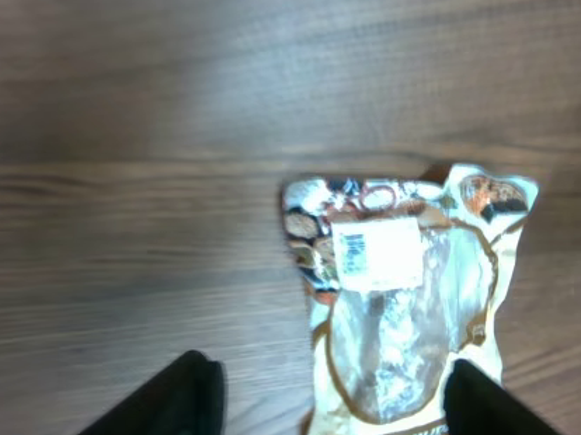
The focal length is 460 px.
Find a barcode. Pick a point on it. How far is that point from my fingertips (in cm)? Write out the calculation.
Where the fingertips would meet: at (324, 377), depth ≈ 9.5 cm
Barcode: at (352, 240), depth ≈ 25.4 cm
Ahead = object depth - fingertip depth = 25.4 - 9.5 = 15.9 cm
Right of the fingertips ≈ 1.4 cm
Down from the fingertips ≈ -2.0 cm
Distance = √(ahead² + right² + down²) = √(15.9² + 1.4² + (-2.0)²) = 16.1 cm
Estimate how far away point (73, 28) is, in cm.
22.1
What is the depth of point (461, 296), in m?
0.29
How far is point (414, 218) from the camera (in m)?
0.26
